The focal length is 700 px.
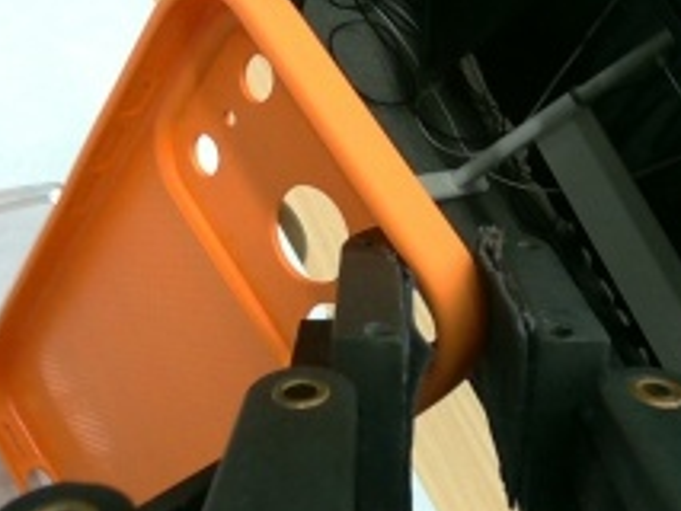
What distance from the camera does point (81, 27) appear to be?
0.290 meters

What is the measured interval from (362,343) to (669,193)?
1.644 metres

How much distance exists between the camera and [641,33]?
147.4cm

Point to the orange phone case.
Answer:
(187, 279)

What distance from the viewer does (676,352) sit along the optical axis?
141.9cm

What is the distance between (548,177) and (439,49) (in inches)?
16.14

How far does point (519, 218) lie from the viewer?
5.951ft

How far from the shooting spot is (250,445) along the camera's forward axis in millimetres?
64

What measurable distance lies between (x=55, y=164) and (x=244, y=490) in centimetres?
22.2

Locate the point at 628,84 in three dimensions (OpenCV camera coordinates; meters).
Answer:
(0.668, -0.397, 1.564)

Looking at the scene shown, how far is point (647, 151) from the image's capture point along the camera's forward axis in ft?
5.110

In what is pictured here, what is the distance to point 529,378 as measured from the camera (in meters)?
0.074

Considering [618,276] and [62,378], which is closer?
[62,378]

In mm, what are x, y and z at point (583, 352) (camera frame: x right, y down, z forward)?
(26, 10, 72)

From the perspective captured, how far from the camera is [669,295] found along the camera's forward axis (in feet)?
4.606

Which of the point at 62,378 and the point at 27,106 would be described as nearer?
the point at 62,378

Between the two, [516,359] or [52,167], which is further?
[52,167]

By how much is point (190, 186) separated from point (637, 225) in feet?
4.773
